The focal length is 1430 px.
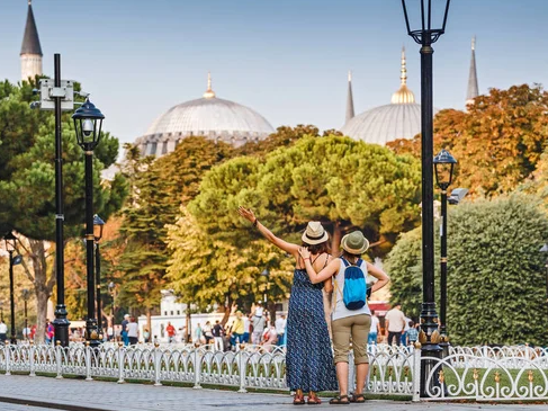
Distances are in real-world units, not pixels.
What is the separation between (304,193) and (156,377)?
50.3 m

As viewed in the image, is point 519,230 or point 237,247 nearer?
point 519,230

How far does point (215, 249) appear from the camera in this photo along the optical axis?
229 feet

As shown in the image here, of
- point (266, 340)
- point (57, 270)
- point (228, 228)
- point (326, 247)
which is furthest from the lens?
point (228, 228)

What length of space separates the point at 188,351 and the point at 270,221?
50759 millimetres

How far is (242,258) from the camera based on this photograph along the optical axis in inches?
2664

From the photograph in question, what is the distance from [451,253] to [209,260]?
2614 centimetres

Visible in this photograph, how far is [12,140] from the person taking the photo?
4256cm

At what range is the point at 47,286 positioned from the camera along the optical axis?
163 ft

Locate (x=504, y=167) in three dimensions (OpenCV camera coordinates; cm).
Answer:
(1018, -169, 6314)

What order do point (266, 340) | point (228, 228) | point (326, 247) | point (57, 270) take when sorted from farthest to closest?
1. point (228, 228)
2. point (266, 340)
3. point (57, 270)
4. point (326, 247)

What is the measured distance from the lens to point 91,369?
20.9 m

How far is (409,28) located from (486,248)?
98.9 ft

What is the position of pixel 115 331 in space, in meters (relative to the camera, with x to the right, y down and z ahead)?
(-7.71, 6.12, 69.21)

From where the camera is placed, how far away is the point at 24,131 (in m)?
42.8

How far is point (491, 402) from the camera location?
14087 mm

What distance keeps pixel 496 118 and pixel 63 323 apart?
43044mm

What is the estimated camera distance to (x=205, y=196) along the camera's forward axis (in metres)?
70.0

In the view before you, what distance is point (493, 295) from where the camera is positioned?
4374cm

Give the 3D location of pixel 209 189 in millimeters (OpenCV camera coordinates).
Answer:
(-3162, -777, 70269)

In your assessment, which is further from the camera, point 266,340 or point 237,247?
point 237,247

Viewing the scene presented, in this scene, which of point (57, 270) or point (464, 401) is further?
point (57, 270)

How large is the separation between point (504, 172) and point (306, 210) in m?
10.1
